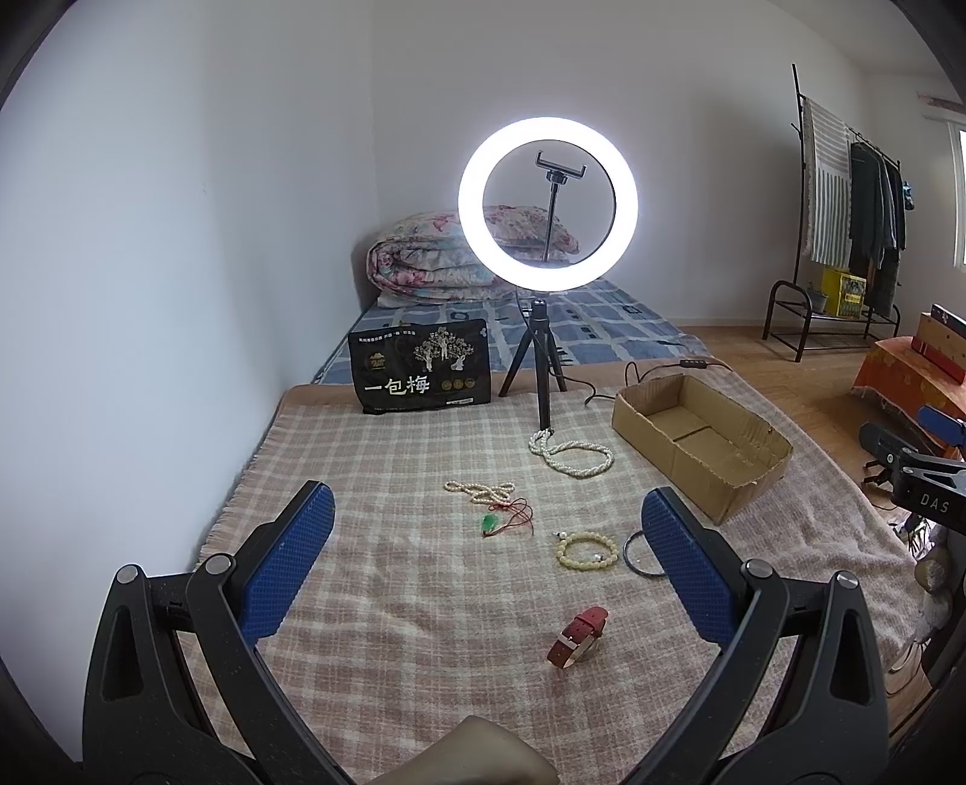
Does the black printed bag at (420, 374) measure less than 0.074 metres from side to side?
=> No.
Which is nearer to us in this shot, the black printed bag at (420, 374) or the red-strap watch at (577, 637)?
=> The red-strap watch.
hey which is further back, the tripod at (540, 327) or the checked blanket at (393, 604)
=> The tripod.
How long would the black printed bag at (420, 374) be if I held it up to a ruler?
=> 9.3 inches.
